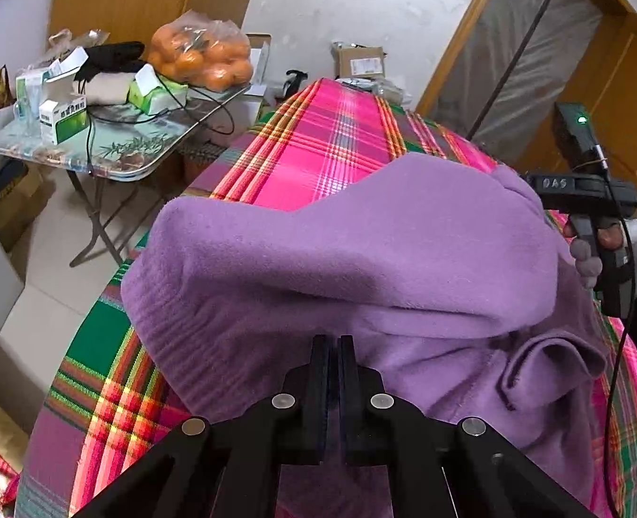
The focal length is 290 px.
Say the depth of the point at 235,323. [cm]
12.6

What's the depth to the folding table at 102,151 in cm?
37.8

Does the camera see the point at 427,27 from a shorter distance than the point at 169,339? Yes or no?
No

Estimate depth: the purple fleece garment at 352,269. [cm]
13.1

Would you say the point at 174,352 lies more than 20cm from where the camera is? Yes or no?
No

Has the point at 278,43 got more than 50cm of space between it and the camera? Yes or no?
Yes

